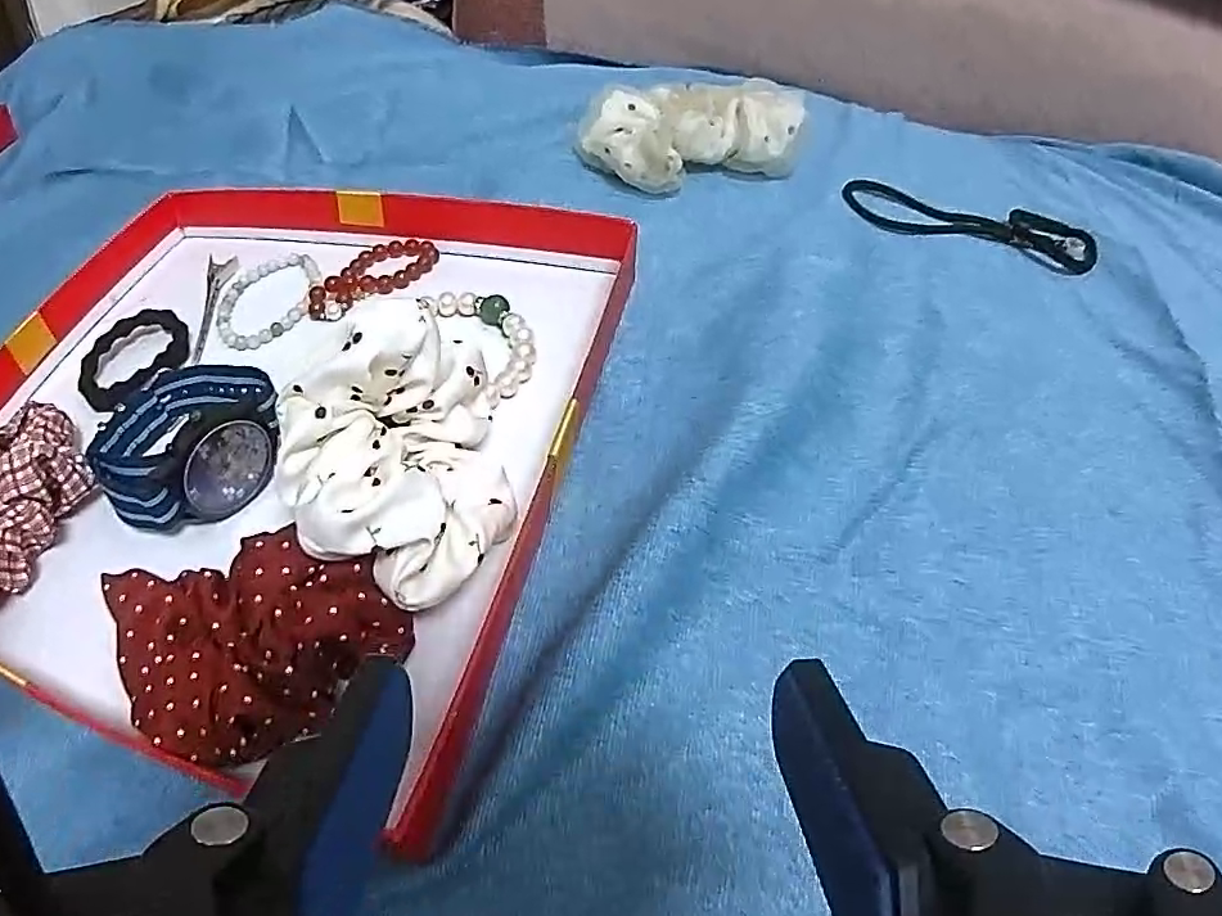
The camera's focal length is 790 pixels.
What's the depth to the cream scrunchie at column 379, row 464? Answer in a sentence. The estimated depth of the cream scrunchie at column 379, row 464 from the camera is 214 mm.
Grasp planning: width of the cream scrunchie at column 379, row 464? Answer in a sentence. The width across the cream scrunchie at column 379, row 464 works out to 77 mm.
